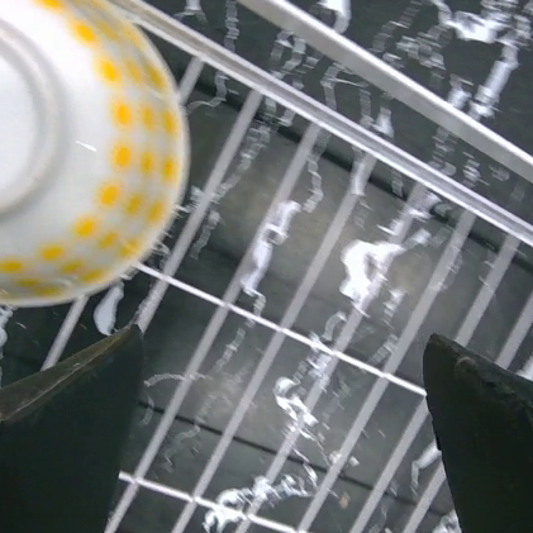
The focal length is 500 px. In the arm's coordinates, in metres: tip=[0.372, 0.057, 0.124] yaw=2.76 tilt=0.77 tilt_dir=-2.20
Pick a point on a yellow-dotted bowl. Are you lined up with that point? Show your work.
Yellow-dotted bowl: pixel (41, 139)
Where the gripper would land, going straight down: (236, 288)
Error right in the picture ≈ -0.065 m
Error up in the picture ≈ 0.057 m
Picture right, in the arm's axes = (cos(yaw), sin(yaw)) = (cos(2.76), sin(2.76)) = (-0.928, 0.372)
Picture up, in the arm's axes = (-sin(yaw), cos(yaw)) = (-0.372, -0.928)
Move = error right × picture right + error up × picture up = -0.065 × (-0.928, 0.372) + 0.057 × (-0.372, -0.928) = (0.039, -0.077) m
Goal = tip + move = (0.372, 0.057) + (0.039, -0.077) = (0.411, -0.020) m
Distance to move = √(0.039² + (-0.077)²) = 0.086 m
Lined up (within 0.02 m)? 0.086 ≥ 0.02, so no
